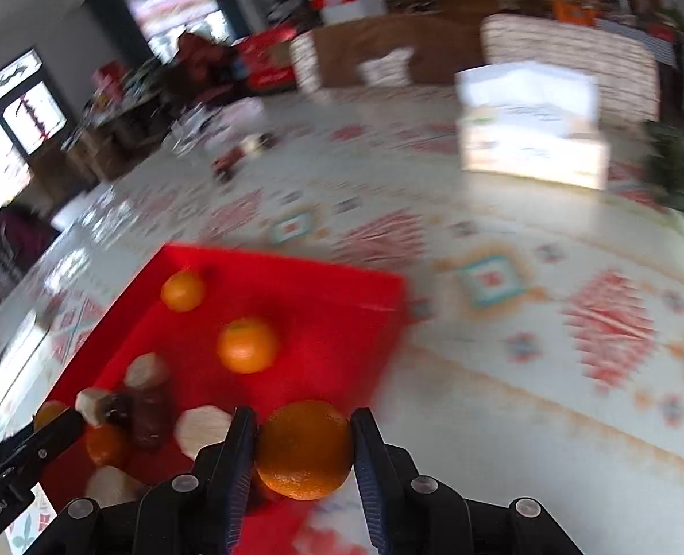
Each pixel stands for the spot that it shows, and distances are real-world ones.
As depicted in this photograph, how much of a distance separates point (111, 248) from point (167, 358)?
288 mm

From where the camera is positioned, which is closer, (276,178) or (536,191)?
(536,191)

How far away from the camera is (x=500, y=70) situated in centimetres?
26.8

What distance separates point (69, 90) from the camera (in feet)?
11.06

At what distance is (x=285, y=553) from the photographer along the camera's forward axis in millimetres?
133

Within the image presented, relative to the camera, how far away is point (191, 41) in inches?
105.59

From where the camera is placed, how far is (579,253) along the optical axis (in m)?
0.22

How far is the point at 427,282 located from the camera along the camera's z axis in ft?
0.79

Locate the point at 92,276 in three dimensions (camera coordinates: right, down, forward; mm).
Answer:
(-331, -11, 388)

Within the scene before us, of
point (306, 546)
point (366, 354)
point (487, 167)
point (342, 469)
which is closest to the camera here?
point (342, 469)

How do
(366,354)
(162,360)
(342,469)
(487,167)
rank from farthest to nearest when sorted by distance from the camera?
(487,167)
(162,360)
(366,354)
(342,469)

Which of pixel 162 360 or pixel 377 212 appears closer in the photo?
pixel 162 360

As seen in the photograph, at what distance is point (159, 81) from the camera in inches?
107.43

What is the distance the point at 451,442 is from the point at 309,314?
0.13 metres

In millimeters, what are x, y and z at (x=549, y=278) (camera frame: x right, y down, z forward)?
(146, -4, 217)

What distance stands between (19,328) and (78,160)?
4.47 m

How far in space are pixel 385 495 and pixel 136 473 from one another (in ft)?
0.64

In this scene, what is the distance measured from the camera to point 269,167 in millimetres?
440

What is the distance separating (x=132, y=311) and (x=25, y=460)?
0.623 ft

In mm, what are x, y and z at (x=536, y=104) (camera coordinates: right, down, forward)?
(187, -169, 268)

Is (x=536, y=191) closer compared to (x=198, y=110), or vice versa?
(x=536, y=191)

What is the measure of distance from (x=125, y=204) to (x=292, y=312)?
489 millimetres

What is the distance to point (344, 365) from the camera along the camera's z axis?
20.5 centimetres
